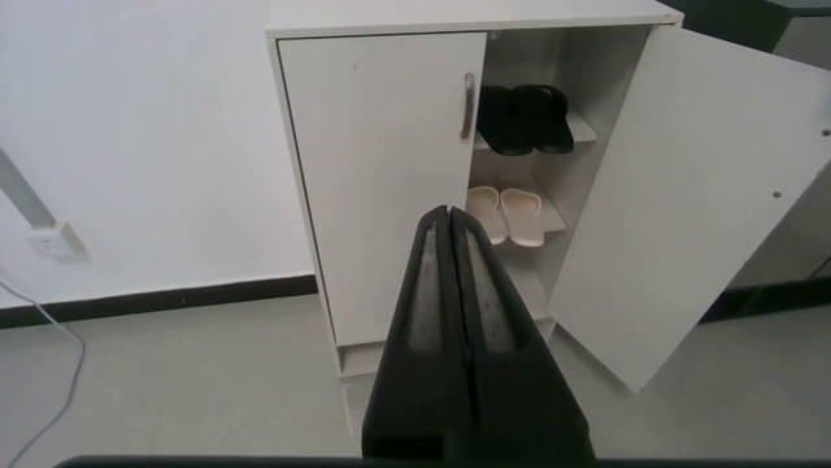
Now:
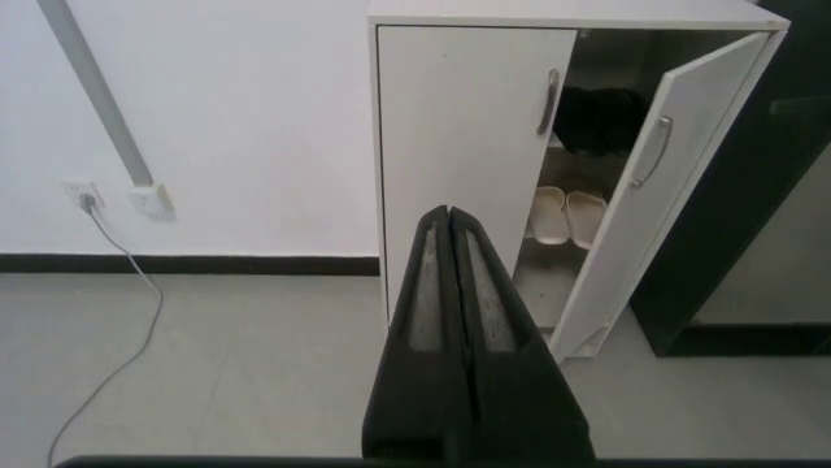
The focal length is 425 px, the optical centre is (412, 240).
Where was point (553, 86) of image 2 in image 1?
[470, 89]
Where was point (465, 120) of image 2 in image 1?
[385, 131]
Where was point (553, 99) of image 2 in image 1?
[472, 102]
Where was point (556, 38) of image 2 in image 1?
[467, 41]
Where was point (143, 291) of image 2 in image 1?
[61, 342]
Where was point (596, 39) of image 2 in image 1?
[507, 40]
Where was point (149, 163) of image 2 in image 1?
[48, 201]
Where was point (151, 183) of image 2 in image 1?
[53, 224]
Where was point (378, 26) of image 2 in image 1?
[278, 40]
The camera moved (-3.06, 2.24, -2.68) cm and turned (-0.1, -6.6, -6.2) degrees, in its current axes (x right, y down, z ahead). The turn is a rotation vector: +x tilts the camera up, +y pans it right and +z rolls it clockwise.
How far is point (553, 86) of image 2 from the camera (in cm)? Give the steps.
In image 1: (470, 89)
Lens distortion: small
With the camera's turn undone = (470, 89) rotated by (0.1, 6.6, 6.2) degrees = (537, 94)
Disparity in x = 537 - 553 = -16 px
Pixels from centre = 537 - 412 = 125 px
Depth = (focal length · move right - pixels from centre · move ahead) / disparity = (425 · (-3.06) - 125 · (-2.68)) / (-16) = (-1300.5 - (-335)) / (-16) = -965.5 / (-16) = 60.3 cm
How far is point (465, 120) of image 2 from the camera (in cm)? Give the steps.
In image 1: (385, 131)
Lens distortion: small
With the camera's turn undone = (385, 131) rotated by (0.1, 6.6, 6.2) degrees = (446, 130)
Disparity in x = 446 - 465 = -19 px
Pixels from centre = 446 - 412 = 34 px
Depth = (focal length · move right - pixels from centre · move ahead) / disparity = (425 · (-3.06) - 34 · (-2.68)) / (-19) = (-1300.5 - (-91.12)) / (-19) = -1209.38 / (-19) = 63.7 cm
